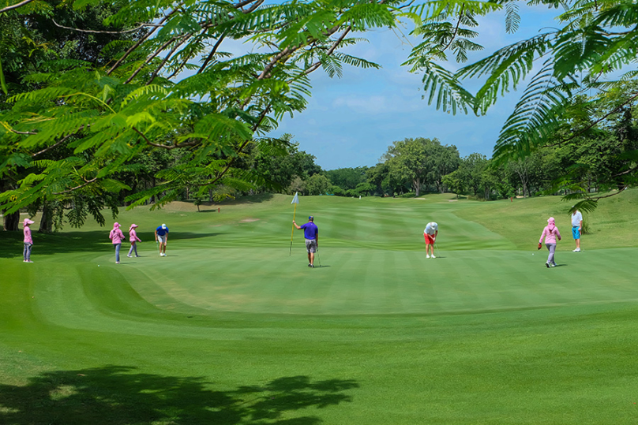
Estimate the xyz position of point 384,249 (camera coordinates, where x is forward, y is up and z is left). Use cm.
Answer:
(3394, -236, -420)

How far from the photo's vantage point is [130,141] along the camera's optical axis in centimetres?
292

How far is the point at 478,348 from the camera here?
33.1 feet

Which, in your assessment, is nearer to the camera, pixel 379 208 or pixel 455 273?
pixel 455 273

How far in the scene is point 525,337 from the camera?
10.5 m

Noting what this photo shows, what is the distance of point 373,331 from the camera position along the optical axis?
479 inches

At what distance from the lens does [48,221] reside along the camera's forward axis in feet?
144

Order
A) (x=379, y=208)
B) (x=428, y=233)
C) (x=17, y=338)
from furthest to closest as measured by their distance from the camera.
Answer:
(x=379, y=208) → (x=428, y=233) → (x=17, y=338)

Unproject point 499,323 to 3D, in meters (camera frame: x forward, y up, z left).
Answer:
(12.27, -2.56, -4.16)

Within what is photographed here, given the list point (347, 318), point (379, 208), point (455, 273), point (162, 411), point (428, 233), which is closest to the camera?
point (162, 411)

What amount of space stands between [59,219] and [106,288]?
23523 millimetres

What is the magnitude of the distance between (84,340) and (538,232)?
4035cm

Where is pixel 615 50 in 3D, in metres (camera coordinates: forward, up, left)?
(2.34, 0.71, -1.30)

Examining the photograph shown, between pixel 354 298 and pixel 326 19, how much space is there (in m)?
14.2

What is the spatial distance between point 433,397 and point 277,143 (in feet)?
17.5

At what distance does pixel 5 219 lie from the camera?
41.9 meters

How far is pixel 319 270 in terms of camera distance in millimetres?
21312

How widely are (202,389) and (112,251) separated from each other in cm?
2805

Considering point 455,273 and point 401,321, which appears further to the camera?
point 455,273

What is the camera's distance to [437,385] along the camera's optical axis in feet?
27.2

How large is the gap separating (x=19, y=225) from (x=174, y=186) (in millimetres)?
56827

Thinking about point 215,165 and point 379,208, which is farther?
point 379,208

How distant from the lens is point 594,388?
7.67m
